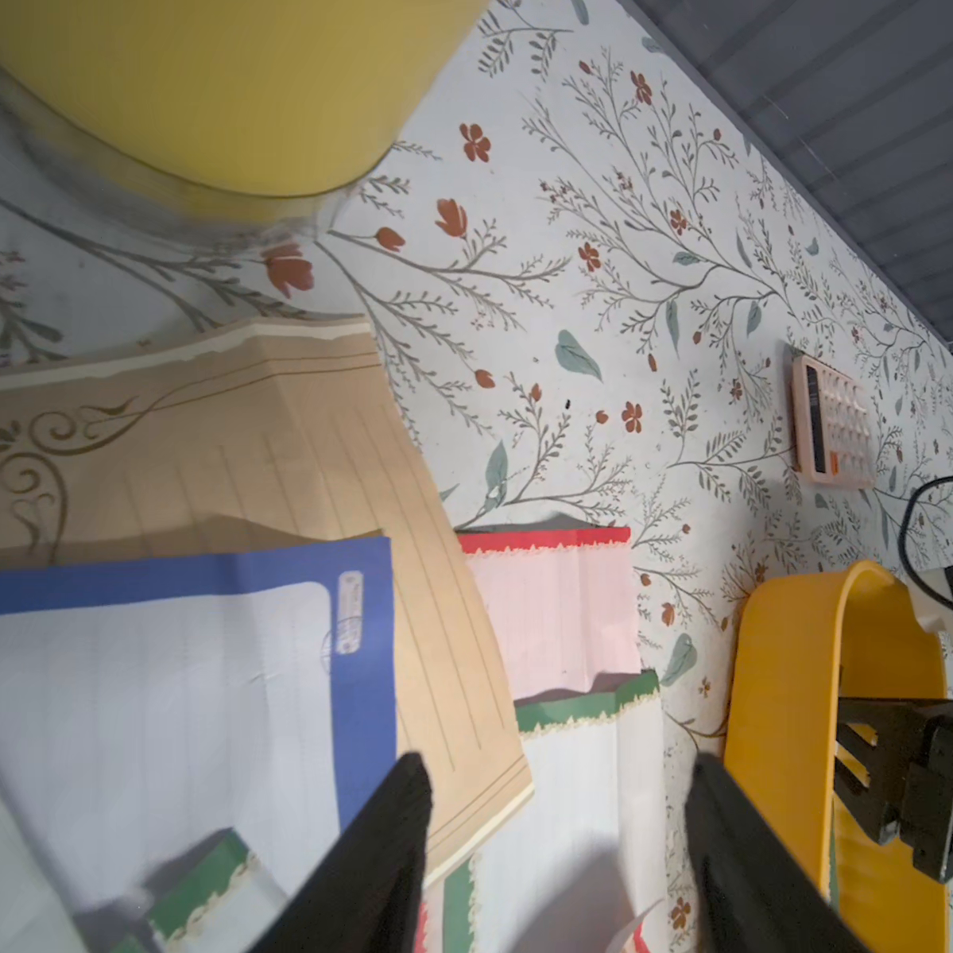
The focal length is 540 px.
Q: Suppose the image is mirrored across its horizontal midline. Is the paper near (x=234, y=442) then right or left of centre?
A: left
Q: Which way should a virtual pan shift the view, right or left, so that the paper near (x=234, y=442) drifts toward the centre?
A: left
